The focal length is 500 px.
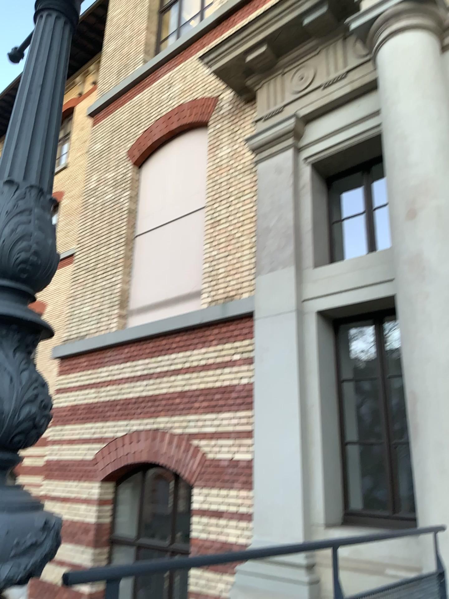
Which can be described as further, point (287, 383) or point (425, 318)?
point (287, 383)

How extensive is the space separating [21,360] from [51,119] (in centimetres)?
66

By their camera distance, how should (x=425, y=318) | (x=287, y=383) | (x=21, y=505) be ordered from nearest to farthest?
(x=21, y=505) < (x=425, y=318) < (x=287, y=383)

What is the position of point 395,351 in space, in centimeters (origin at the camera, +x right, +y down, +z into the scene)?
(162, 54, 469)

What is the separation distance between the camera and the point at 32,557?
3.08 ft

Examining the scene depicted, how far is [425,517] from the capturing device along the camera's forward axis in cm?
301

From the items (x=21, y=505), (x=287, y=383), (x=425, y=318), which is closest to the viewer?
(x=21, y=505)

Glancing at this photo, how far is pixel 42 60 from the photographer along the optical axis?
4.55 feet

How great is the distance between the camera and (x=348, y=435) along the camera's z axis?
4715 mm

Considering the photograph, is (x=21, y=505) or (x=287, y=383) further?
(x=287, y=383)

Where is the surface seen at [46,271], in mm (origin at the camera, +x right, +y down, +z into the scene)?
(-432, -53, 1217)

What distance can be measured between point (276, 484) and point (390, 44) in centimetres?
400

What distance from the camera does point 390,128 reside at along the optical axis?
4004 millimetres

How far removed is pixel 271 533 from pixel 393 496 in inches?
44.1

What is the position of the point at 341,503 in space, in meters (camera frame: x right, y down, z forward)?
(1.08, 1.92, 4.55)

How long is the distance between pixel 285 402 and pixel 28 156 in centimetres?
395

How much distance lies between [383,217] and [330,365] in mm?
1527

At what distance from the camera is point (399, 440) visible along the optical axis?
4.42 meters

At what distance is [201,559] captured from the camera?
136 cm

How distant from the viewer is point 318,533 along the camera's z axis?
4.27 meters

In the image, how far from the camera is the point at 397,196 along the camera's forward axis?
3.76 meters

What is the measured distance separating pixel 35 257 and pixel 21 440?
16.1 inches
